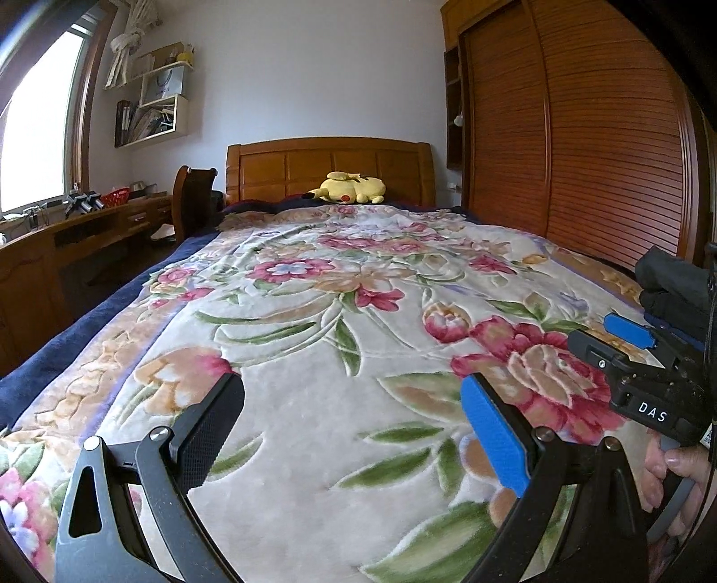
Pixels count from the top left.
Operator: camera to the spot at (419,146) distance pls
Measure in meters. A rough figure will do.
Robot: Roughly 1.71 m from the viewpoint.
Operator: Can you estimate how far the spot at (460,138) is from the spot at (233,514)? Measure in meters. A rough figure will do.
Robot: About 2.13 m apart.
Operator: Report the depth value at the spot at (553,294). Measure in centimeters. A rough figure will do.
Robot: Its depth is about 49 cm.
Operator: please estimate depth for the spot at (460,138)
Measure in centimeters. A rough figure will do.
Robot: 160 cm, roughly.
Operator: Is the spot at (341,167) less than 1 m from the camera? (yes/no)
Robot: no
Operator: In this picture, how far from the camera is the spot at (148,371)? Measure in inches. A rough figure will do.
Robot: Its depth is about 11 in.
